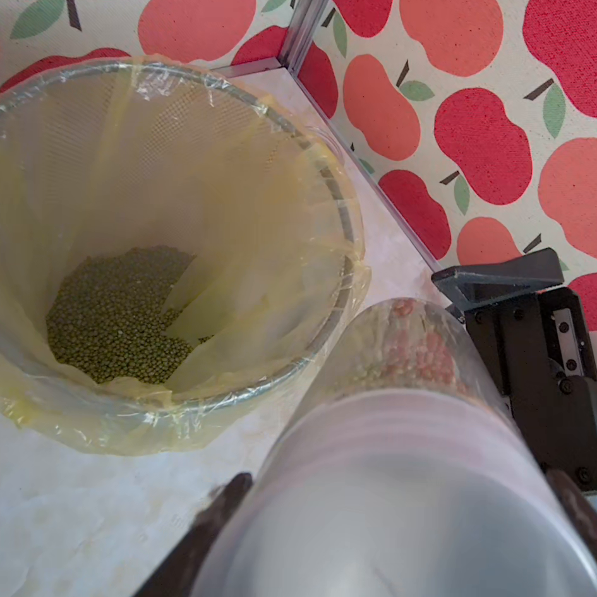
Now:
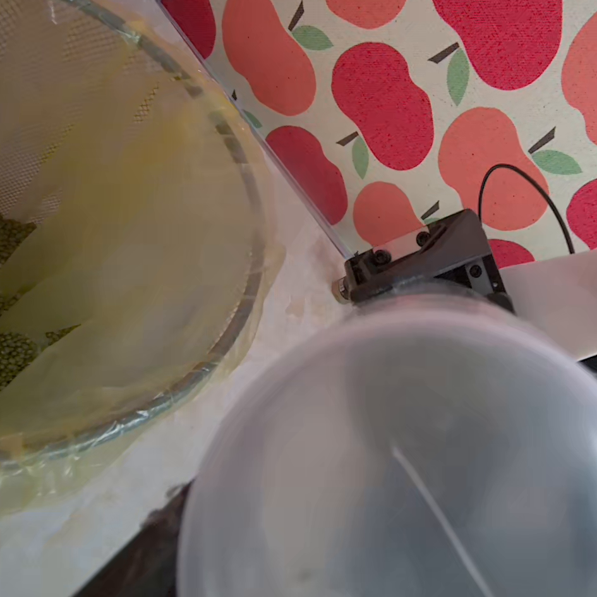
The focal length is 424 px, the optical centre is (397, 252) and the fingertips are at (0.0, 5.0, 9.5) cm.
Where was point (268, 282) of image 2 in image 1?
[356, 298]
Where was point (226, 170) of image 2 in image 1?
[326, 206]
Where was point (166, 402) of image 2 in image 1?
[268, 384]
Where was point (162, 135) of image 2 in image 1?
[281, 181]
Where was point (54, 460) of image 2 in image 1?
[189, 413]
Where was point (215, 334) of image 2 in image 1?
[309, 337]
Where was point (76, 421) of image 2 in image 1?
[206, 390]
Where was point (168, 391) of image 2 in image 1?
[270, 376]
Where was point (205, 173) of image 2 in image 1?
[310, 209]
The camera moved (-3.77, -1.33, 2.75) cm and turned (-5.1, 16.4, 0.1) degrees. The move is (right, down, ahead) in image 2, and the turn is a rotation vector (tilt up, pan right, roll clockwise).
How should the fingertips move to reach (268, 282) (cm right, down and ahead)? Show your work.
Match in image 1: (356, 298)
Lens distortion: small
Corrected for the turn = (356, 298) rotated by (5.1, -16.4, -0.1) degrees = (227, 262)
Disparity in x = 227 - 268 = -41 px
Pixels from centre = 227 - 397 = -170 px
Depth = (focal length × move right - pixels from centre × move ahead) / disparity = (424 × (-3.77) - (-170) × 2.75) / (-41) = (-1598.48 - (-467.5)) / (-41) = -1130.98 / (-41) = 27.6 cm
Right of the camera = (x - centre x) × depth / focal length = (268 - 397) × 27.6 / 424 = -8.4 cm
Down from the camera = (y - centre y) × depth / focal length = (282 - 252) × 27.6 / 424 = 2.0 cm
From the fingertips = (right, down, depth) - fingertips = (-8.4, 2.0, 27.6) - (0.0, 5.0, 9.5) = (-8.4, -3.0, 18.1) cm
If I closed now, would that point be between the fingertips? no
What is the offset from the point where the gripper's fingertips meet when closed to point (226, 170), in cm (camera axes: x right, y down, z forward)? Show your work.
Match in image 1: (326, 206)
Lens distortion: small
Corrected for the turn = (326, 206) rotated by (5.1, -16.4, -0.1) degrees = (189, 161)
Disparity in x = 189 - 226 = -37 px
Pixels from centre = 189 - 397 = -208 px
Depth = (focal length × move right - pixels from centre × move ahead) / disparity = (424 × (-3.77) - (-208) × 2.75) / (-37) = (-1598.48 - (-572)) / (-37) = -1026.48 / (-37) = 27.7 cm
Right of the camera ≈ -11.2 cm
Down from the camera ≈ -5.0 cm
From the fingertips = (right, down, depth) - fingertips = (-11.2, -5.0, 27.7) - (0.0, 5.0, 9.5) = (-11.2, -10.0, 18.2) cm
If I closed now, would that point be between the fingertips? no
